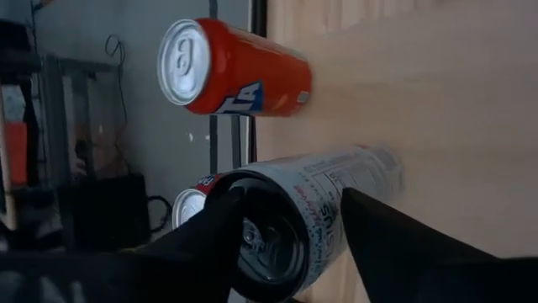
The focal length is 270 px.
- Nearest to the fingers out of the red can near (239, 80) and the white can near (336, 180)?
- The white can.
